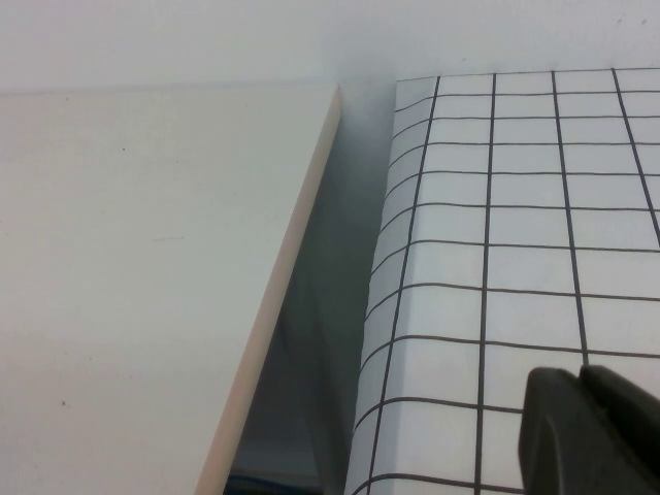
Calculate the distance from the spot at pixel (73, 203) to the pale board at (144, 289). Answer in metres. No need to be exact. It's about 0.15 m.
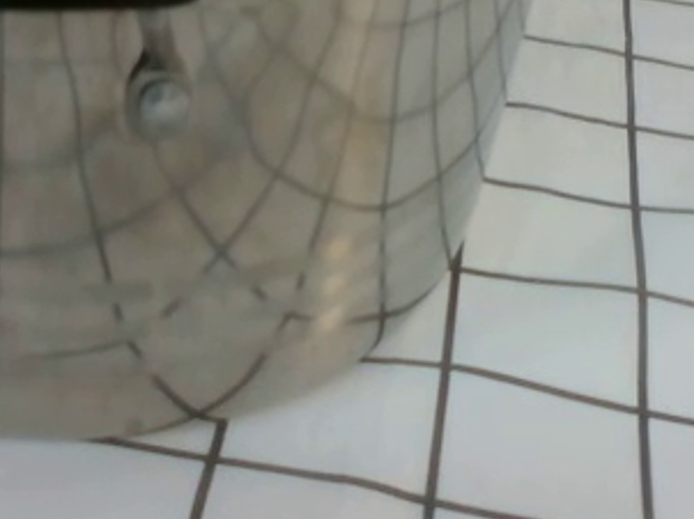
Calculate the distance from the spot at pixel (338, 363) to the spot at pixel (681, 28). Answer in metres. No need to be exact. It's about 0.21 m.
